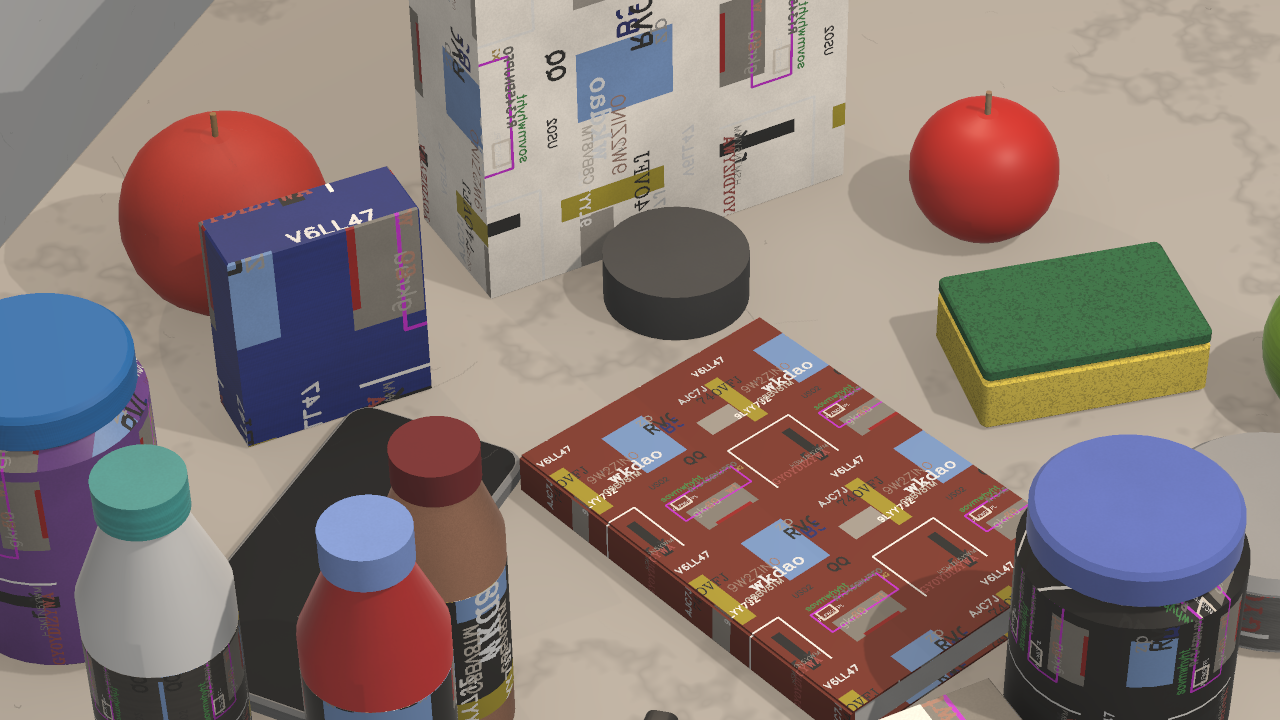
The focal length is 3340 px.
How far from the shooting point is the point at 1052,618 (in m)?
1.085

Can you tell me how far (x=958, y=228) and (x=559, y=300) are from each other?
16.1 centimetres

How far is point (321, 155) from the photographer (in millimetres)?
1402

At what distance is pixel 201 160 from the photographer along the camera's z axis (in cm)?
127.6

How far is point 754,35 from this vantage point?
51.78 inches

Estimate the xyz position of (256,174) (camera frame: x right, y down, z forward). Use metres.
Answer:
(-0.146, -0.071, 1.275)

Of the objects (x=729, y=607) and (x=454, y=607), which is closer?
(x=454, y=607)

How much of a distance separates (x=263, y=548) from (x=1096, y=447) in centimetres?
30.6

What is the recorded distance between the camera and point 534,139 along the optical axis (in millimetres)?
1289

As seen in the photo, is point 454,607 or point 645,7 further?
point 645,7

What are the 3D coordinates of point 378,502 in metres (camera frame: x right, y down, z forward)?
(-0.081, 0.044, 1.031)

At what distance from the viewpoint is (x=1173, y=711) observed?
3.601 ft

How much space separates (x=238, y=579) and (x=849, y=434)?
23.0cm

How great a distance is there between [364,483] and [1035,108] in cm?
36.2

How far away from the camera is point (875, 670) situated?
1.142 metres

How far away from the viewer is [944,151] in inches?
51.91

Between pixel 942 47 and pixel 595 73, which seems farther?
pixel 942 47
